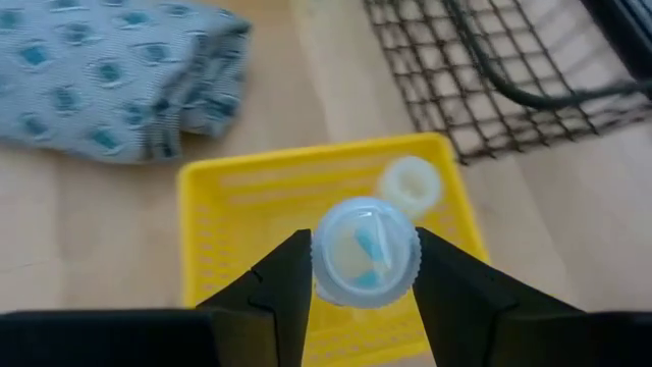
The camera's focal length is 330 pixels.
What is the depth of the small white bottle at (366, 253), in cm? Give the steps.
Physical size ≈ 2.9 cm
Edge pixels: (366, 197), (366, 307)
Apparent size = 307 - 197 = 110 px
Distance from the camera = focal length × physical size / apparent size = 330 × 2.9 / 110 = 8.7 cm
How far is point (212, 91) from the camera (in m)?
0.228
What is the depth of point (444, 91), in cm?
28.0
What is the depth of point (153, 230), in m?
0.216
